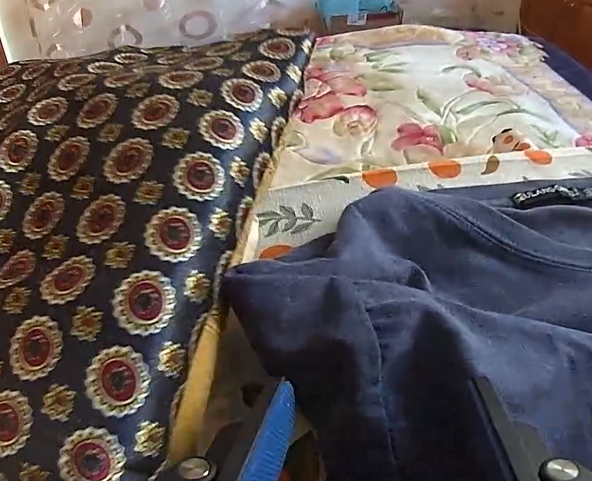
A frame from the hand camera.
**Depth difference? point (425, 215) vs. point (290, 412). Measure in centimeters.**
~8.7 cm

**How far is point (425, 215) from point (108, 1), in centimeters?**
~189.2 cm

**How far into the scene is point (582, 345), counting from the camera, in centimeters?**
~14.6 cm

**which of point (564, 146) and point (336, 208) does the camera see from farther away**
point (564, 146)

